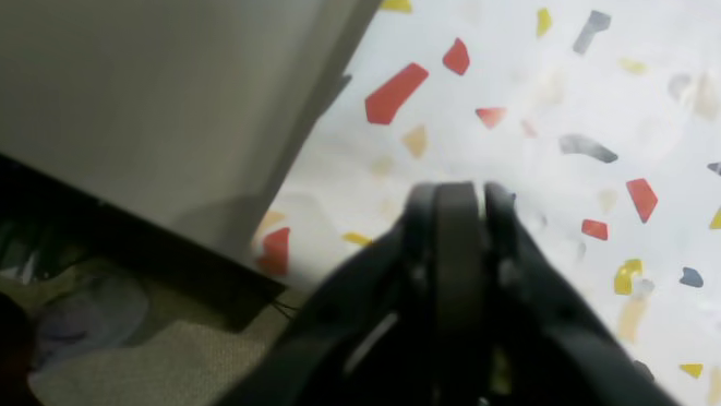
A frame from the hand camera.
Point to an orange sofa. No orange sofa visible
